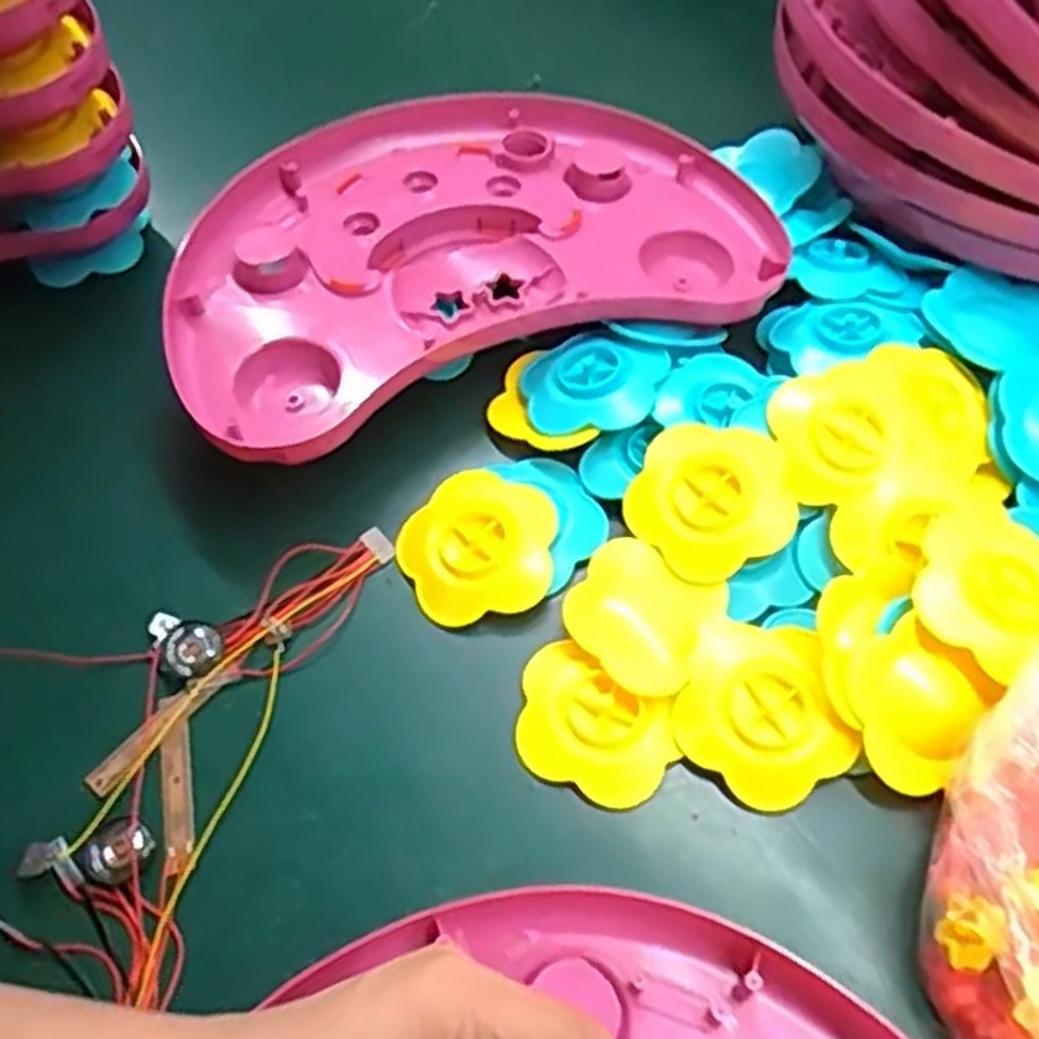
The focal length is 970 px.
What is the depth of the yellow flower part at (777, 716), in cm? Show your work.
Endpoints: (763, 629), (763, 813)
True span ≈ 8.2 cm
Span in the image = 813 − 629 = 184 px
Distance = focal length × true span ÷ span in the image = 970 × 8.2 ÷ 184 = 43.2 cm
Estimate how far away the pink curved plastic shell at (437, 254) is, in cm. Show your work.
Endpoints: (171, 375), (753, 188)
True span ≈ 35.3 cm
Span in the image = √((753 − 171)² + (375 − 188)²) = 611 px
Distance = focal length × true span ÷ span in the image = 970 × 35.3 ÷ 611 = 56.0 cm
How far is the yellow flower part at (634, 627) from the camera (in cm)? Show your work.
Endpoints: (563, 602), (689, 676)
True span ≈ 6.8 cm
Span in the image = √((689 − 563)² + (676 − 602)²) = 146 px
Distance = focal length × true span ÷ span in the image = 970 × 6.8 ÷ 146 = 45.2 cm
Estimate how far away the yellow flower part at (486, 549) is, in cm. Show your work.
Endpoints: (395, 540), (554, 540)
True span ≈ 7.9 cm
Span in the image = 554 − 395 = 159 px
Distance = focal length × true span ÷ span in the image = 970 × 7.9 ÷ 159 = 48.2 cm
